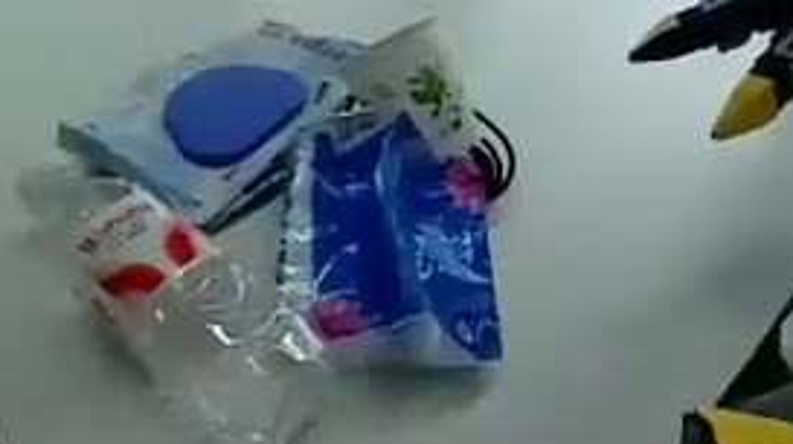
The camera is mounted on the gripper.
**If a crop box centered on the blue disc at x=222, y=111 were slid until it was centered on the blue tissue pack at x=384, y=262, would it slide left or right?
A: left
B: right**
B: right

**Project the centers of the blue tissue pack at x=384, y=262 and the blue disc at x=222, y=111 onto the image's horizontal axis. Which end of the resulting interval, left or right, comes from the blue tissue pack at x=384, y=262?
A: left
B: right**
B: right

